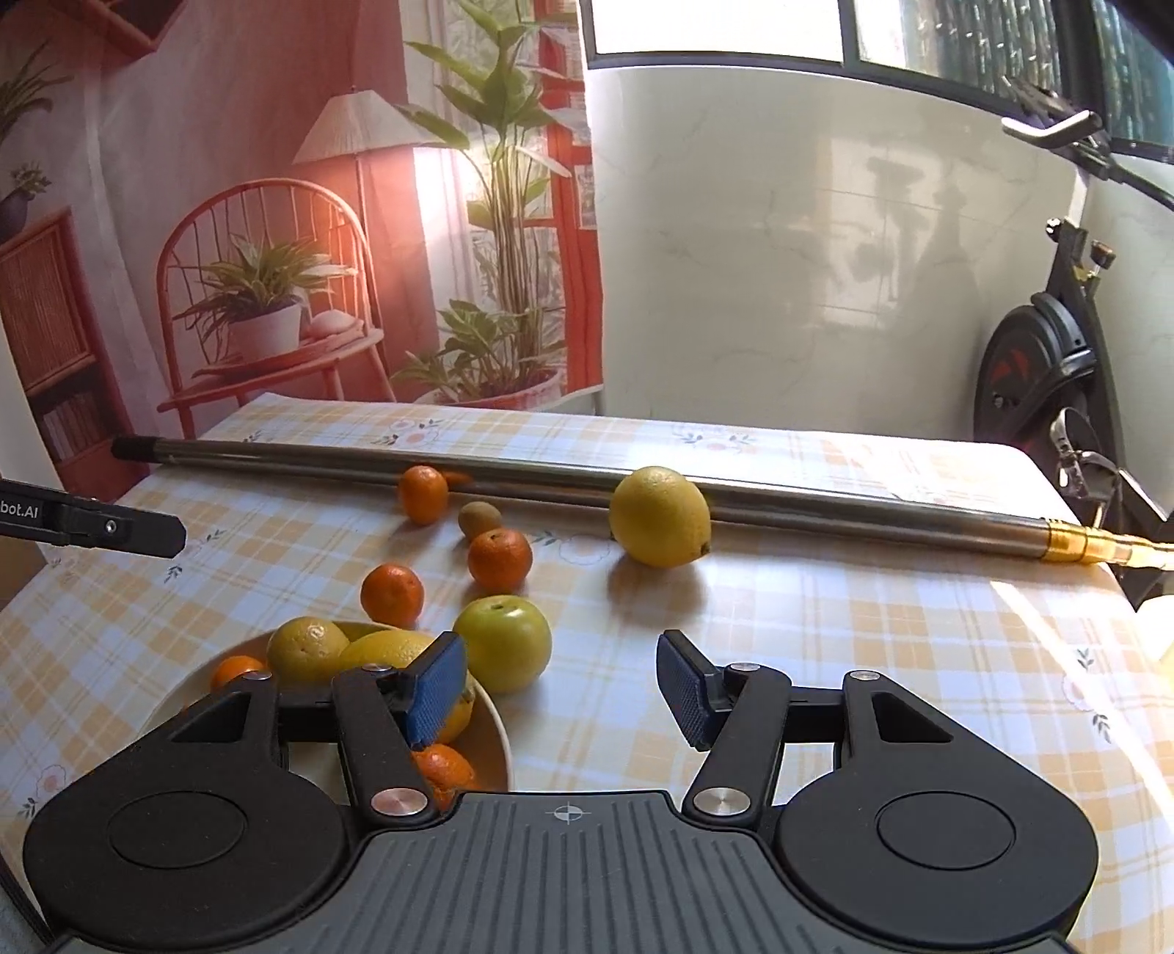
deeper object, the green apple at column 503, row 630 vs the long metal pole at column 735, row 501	long metal pole
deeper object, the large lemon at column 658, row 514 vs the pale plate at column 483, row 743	large lemon
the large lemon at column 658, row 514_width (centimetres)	5.8
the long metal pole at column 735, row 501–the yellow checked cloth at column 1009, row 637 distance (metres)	0.201
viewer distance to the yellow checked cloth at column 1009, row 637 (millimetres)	236
